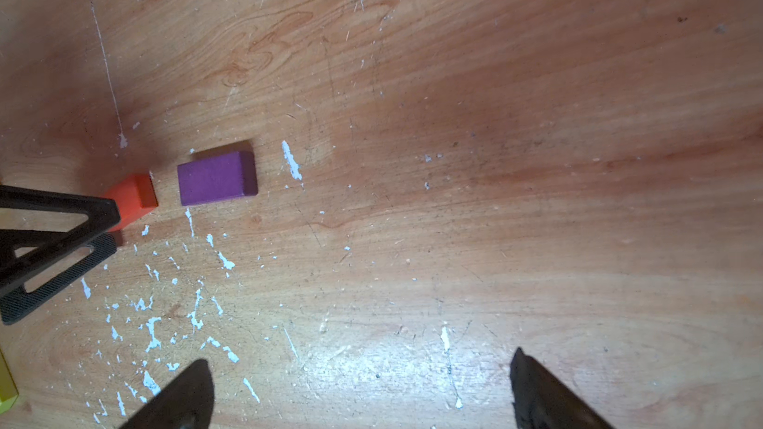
Q1. Would turning the camera to the left make the purple block at (215, 178) drift toward the edge of the frame? Format: JSON
A1. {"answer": "no"}

Q2. Coming at the orange-red block at (134, 198) from the side opposite the gripper: is that from the right or left in the image? Format: JSON
A2. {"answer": "left"}

